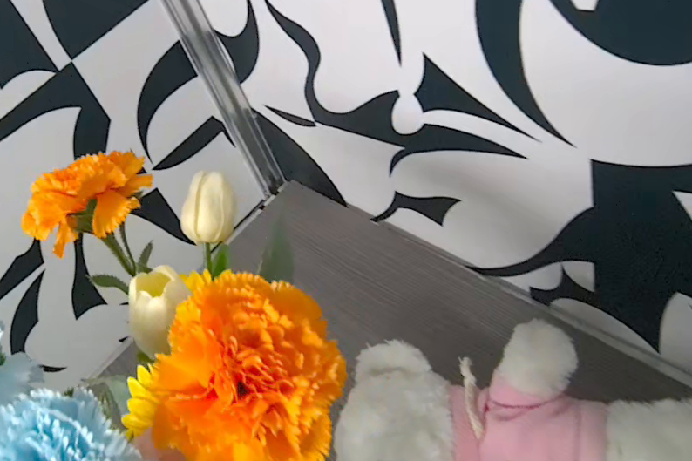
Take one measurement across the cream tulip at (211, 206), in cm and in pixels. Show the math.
Real size ≈ 4.3 cm
Opposite edges: (198, 243), (223, 175)
Size in pixels = √((223 - 198)² + (243 - 175)²) = 72 px
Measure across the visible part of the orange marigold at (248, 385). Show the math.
Real size ≈ 6.7 cm
Opposite edges: (150, 364), (330, 404)
Size in pixels = √((330 - 150)² + (404 - 364)²) = 184 px
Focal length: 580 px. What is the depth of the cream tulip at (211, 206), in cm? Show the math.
Depth = focal length × real size / size in pixels = 580 × 4.3 / 72 = 34.6 cm
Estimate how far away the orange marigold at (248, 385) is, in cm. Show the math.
Depth = focal length × real size / size in pixels = 580 × 6.7 / 184 = 21.1 cm
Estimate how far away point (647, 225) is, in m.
0.425
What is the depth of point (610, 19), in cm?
34.9
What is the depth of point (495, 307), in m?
0.572
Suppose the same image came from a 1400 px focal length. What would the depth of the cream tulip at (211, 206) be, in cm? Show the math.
Depth = focal length × real size / size in pixels = 1400 × 4.3 / 72 = 83.6 cm
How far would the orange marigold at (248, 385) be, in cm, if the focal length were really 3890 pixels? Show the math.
Depth = focal length × real size / size in pixels = 3890 × 6.7 / 184 = 141.6 cm
